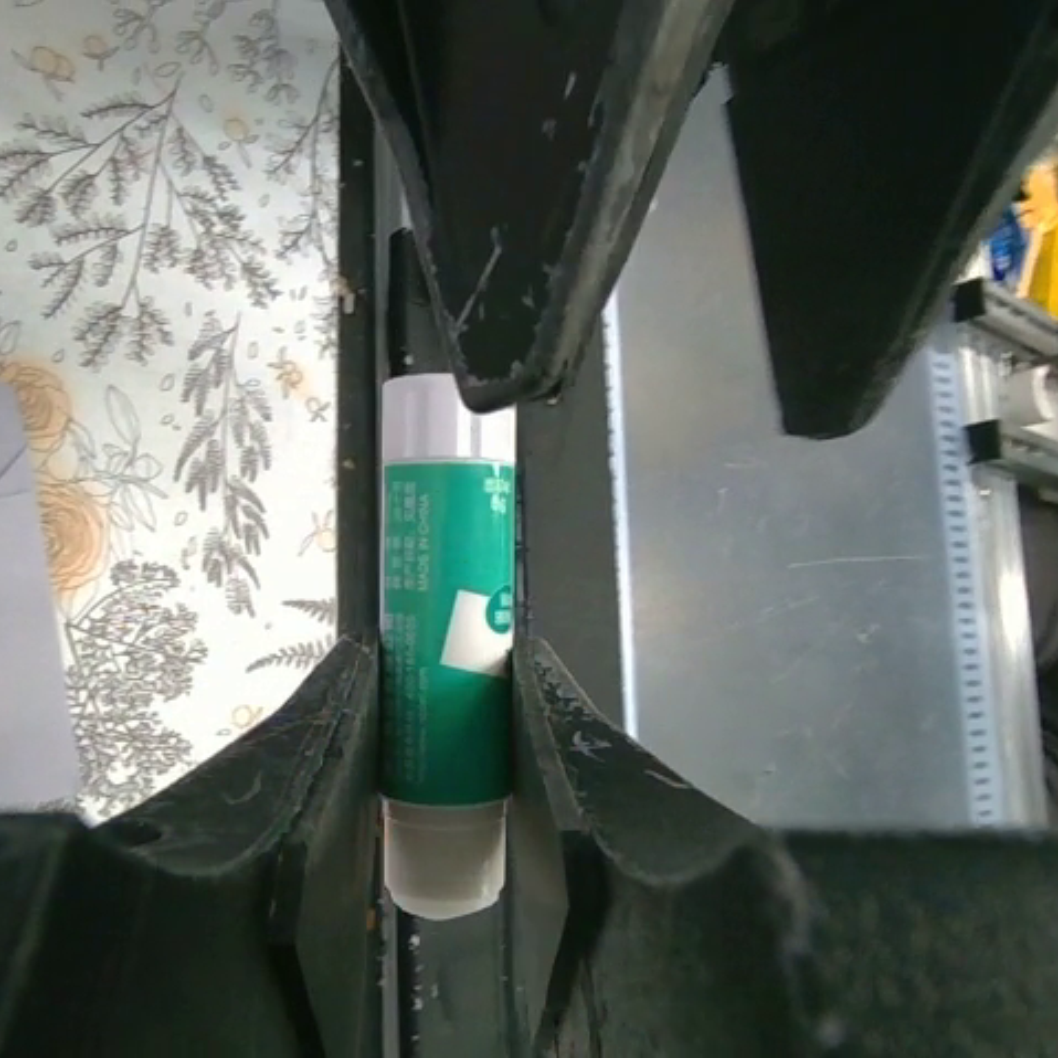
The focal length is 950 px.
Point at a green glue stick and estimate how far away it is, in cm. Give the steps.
Location: (445, 445)
Edge pixels: (447, 376), (447, 917)
Size in the image = 917 − 376 = 541 px
Actual size ≈ 7.7 cm
Depth = focal length × actual size / size in the image = 950 × 7.7 / 541 = 13.5 cm
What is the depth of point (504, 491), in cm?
13.6
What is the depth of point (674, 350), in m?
0.505
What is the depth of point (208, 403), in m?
0.340
